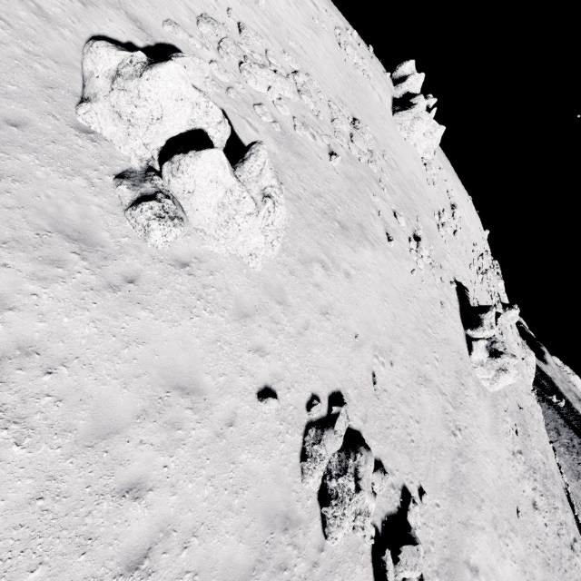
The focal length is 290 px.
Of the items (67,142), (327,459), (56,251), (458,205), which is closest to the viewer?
(56,251)

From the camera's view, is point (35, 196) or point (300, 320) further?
point (300, 320)

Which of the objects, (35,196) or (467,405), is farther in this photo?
(467,405)

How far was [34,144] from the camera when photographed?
21.3 feet

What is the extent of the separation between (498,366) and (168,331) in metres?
24.7

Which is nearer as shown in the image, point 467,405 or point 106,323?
point 106,323

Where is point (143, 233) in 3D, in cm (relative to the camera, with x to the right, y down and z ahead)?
(-366, -141, 724)

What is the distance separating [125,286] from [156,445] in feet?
11.4

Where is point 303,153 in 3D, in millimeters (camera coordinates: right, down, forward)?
(670, -6955, 14789)

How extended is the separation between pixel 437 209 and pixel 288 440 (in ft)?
91.7

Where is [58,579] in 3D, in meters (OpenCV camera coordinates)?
(-3.48, 4.34, 4.36)

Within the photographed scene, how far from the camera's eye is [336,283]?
41.8 feet

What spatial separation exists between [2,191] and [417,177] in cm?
2875

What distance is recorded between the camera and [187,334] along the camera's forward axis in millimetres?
7219

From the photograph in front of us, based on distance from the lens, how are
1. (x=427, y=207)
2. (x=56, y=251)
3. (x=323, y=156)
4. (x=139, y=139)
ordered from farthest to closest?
(x=427, y=207)
(x=323, y=156)
(x=139, y=139)
(x=56, y=251)

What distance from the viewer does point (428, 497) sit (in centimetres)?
1191

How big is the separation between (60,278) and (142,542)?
5187mm

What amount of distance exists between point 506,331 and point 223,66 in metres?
47.5

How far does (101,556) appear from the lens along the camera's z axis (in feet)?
15.6

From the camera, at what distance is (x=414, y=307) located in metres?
17.8

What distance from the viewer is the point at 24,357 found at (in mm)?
5008

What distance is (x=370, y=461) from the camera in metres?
9.61

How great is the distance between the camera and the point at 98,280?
20.6 feet
